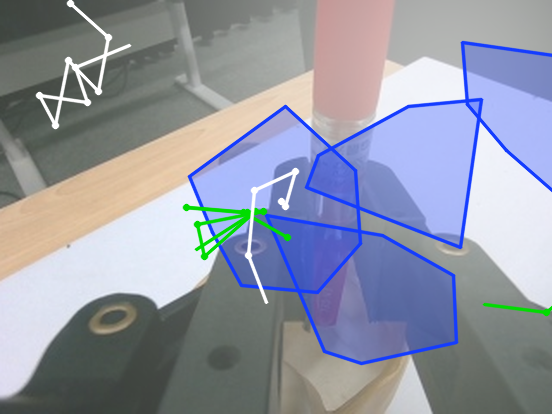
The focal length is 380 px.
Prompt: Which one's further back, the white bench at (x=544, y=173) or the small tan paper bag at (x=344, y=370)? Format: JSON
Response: {"result": "white bench"}

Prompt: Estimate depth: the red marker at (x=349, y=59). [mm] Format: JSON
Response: {"result_mm": 73}

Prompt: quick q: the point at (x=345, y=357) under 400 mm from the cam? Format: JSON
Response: {"result": true}

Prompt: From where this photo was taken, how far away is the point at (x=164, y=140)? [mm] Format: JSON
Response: {"result_mm": 364}

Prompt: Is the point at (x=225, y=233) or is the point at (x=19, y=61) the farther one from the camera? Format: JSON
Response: {"result": "point at (x=19, y=61)"}

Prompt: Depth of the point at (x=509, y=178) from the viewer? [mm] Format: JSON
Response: {"result_mm": 264}

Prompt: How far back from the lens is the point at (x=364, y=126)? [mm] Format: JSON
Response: {"result_mm": 83}

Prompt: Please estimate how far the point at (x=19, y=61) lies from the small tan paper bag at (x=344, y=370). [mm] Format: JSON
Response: {"result_mm": 1569}

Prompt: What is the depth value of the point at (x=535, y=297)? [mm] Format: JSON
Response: {"result_mm": 196}

